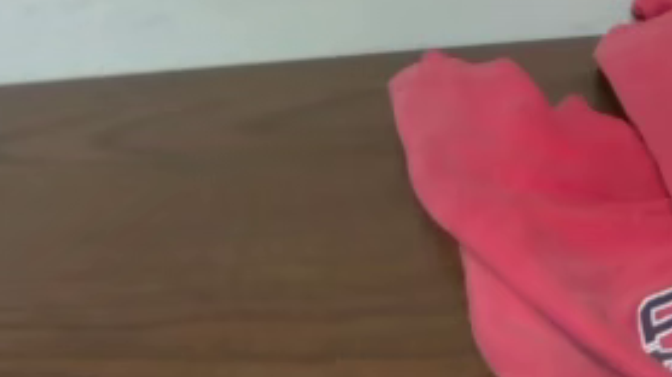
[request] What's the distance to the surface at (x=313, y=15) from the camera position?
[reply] 60 centimeters.
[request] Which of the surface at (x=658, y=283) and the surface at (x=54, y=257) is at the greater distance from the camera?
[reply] The surface at (x=54, y=257).
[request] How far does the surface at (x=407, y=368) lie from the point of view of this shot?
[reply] 34 centimeters.
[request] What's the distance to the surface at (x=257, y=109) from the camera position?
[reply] 57 centimeters.
